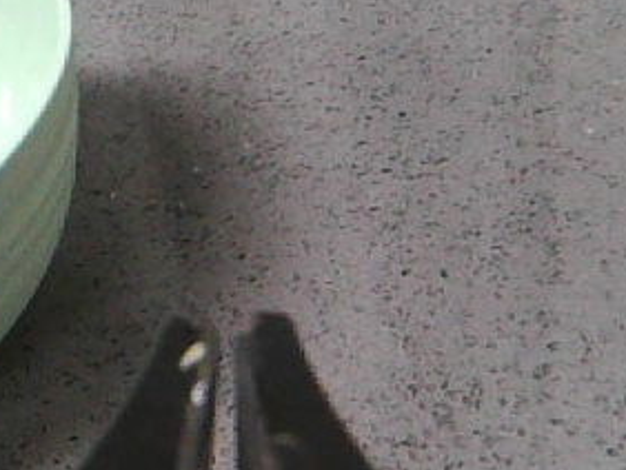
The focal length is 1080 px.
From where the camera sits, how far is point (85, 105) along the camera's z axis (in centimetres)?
41.5

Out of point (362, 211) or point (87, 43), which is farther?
point (87, 43)

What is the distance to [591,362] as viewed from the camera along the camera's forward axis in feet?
1.00

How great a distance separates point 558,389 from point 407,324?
0.147 feet

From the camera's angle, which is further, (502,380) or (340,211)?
(340,211)

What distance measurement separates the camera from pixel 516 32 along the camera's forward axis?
1.367ft

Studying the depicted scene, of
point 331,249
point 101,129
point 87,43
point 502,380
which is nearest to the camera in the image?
point 502,380

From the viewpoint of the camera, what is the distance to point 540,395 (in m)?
0.30

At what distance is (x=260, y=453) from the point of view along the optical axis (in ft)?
0.29

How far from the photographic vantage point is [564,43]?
16.08 inches

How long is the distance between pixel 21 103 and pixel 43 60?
0.114ft

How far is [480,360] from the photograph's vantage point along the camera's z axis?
310 mm

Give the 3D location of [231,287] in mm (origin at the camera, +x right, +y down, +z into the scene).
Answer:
(-25, 16, 339)

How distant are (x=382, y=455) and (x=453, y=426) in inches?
0.79

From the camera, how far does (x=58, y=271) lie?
0.35 m

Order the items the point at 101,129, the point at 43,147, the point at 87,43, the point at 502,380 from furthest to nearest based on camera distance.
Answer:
the point at 87,43 → the point at 101,129 → the point at 502,380 → the point at 43,147

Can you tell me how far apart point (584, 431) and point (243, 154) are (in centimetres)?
15.2

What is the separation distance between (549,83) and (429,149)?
5.4 centimetres

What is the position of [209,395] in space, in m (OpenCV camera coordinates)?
(-0.009, 0.014, 0.097)

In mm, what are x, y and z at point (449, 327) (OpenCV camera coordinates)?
(38, 26, 319)

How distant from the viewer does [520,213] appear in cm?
34.7

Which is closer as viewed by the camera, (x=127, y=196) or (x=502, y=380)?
(x=502, y=380)

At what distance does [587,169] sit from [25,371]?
0.19 m
